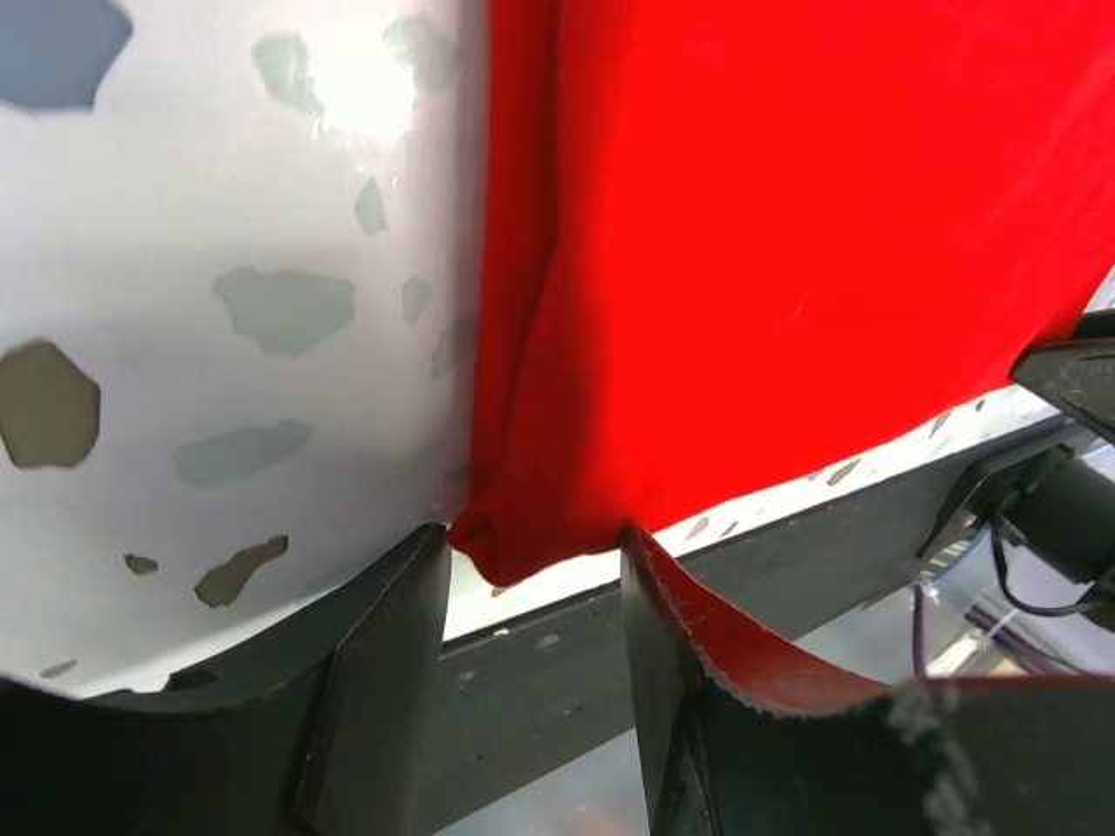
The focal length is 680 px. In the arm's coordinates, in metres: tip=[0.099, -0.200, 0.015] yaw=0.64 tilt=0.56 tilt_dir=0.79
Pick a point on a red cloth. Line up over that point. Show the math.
Red cloth: pixel (788, 225)
Going straight down, the gripper lands at: (531, 535)
Offset right in the image: about 0.059 m
Offset up in the image: about 0.059 m
Image right, in the arm's axes = (cos(yaw), sin(yaw)) = (cos(0.64), sin(0.64)) = (0.802, 0.597)
Image up, in the arm's axes = (-sin(yaw), cos(yaw)) = (-0.597, 0.802)
Move = offset right * image right + offset up * image up = 0.059 * (0.802, 0.597) + 0.059 * (-0.597, 0.802) = (0.012, 0.083) m
Goal = tip + move = (0.099, -0.200) + (0.012, 0.083) = (0.111, -0.117) m
Distance to move = sqrt(0.012^2 + 0.083^2) = 0.084 m
Already lined up (within 0.02 m)? 0.084 >= 0.02, so no
